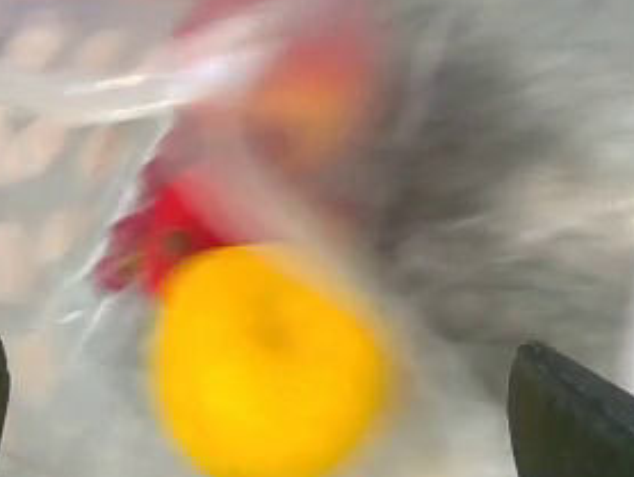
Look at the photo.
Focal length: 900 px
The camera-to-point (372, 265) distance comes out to 0.38 m.
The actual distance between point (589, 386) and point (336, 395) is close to 0.14 m.
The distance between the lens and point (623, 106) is 0.33 m.
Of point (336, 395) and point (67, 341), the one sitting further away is point (67, 341).
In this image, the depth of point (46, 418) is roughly 0.46 m.
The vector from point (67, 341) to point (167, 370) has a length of 0.21 m.
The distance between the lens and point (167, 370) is 0.27 m.
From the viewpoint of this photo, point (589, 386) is 0.12 m away.
